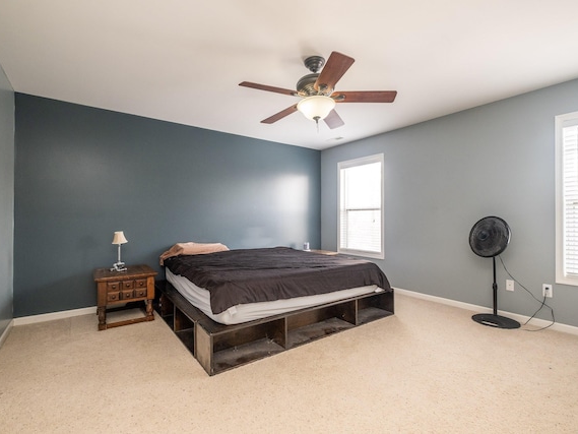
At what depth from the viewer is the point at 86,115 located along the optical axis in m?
3.63

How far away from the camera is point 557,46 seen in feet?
7.43

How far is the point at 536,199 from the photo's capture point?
10.0 ft

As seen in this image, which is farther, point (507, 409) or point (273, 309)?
point (273, 309)

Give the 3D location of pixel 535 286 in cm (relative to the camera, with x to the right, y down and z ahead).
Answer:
(266, 74, 305)

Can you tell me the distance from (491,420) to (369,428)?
0.72 meters

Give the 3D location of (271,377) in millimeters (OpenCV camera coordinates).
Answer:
(-122, 1169, 2126)

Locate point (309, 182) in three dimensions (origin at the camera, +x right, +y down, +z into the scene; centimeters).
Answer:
(41, -68, 569)

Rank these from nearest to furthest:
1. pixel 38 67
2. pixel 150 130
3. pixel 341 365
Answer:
pixel 341 365 → pixel 38 67 → pixel 150 130

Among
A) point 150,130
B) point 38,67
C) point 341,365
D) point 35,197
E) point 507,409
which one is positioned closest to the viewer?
point 507,409

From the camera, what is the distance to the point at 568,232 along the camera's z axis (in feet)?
9.36

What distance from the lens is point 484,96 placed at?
3217mm

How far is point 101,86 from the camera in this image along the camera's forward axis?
310 centimetres

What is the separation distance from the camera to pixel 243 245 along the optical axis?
4.85 metres

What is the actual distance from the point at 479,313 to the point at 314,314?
205 centimetres

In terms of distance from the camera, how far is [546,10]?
189 cm

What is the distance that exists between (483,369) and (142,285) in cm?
330

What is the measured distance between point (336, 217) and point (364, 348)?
3.16 meters

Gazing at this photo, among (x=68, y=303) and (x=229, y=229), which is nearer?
(x=68, y=303)

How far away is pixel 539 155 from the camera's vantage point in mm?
3024

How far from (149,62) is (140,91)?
71 cm

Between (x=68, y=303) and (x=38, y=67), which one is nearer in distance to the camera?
(x=38, y=67)

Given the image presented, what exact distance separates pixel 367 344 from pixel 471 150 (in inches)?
107
